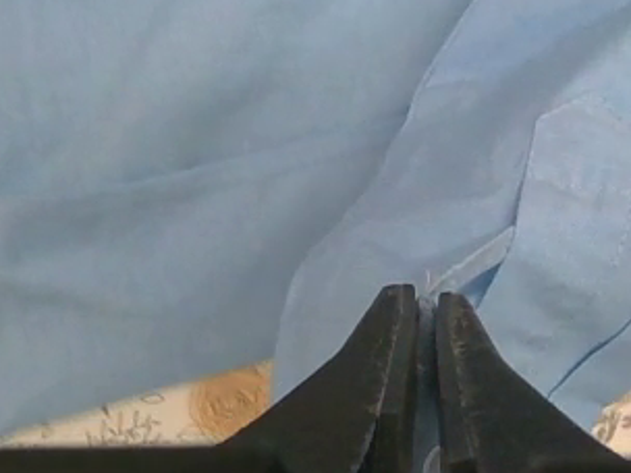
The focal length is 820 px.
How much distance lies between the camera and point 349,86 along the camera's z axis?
0.360 metres

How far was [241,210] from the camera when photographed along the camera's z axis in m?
0.363

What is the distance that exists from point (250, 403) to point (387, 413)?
29.5 centimetres

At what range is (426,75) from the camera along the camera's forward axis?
0.351 meters

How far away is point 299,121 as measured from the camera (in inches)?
14.25

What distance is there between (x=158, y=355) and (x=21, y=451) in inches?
13.11

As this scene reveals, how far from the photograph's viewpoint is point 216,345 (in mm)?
363

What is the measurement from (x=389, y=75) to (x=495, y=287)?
208 millimetres

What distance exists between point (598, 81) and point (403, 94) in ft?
0.495

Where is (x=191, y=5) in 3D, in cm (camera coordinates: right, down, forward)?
(-5.1, -9.8, 35.3)

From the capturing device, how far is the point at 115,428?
0.376 metres

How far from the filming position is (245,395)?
377 millimetres

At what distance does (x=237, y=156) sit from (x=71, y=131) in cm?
6.8

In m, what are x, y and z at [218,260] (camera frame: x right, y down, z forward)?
(-0.040, 0.010, 0.360)

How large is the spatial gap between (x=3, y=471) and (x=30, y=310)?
0.340 metres

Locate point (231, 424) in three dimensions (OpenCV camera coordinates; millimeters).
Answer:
(-37, 84, 379)

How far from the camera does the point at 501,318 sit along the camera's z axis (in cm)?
17.4

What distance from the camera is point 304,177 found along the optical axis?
0.365 metres
